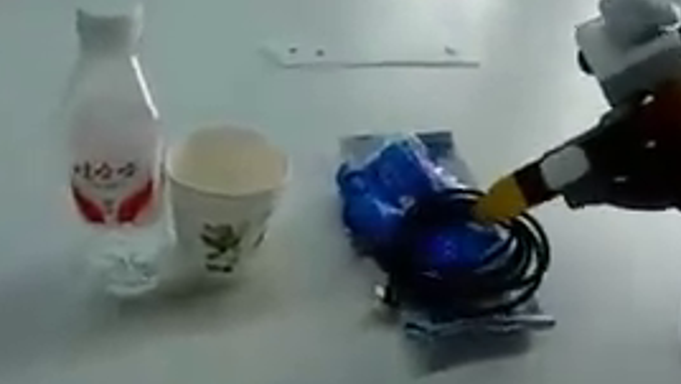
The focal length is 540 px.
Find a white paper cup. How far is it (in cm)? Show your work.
Location: (224, 171)
Edges: (227, 128), (227, 275)
Apparent size = 275 - 128 = 147 px
Physical size ≈ 9.0 cm
Distance from the camera = focal length * physical size / apparent size = 540 * 9.0 / 147 = 33.1 cm
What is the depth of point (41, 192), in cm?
33.8
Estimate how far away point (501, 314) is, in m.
0.336
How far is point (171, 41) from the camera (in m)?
0.569
